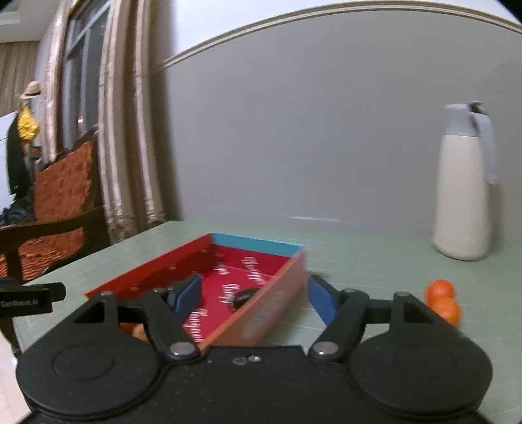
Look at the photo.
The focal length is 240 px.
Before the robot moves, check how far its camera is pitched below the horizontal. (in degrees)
14
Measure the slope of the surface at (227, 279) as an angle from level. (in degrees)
2
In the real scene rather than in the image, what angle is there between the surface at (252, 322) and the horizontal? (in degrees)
87
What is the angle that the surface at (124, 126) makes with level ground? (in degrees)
90
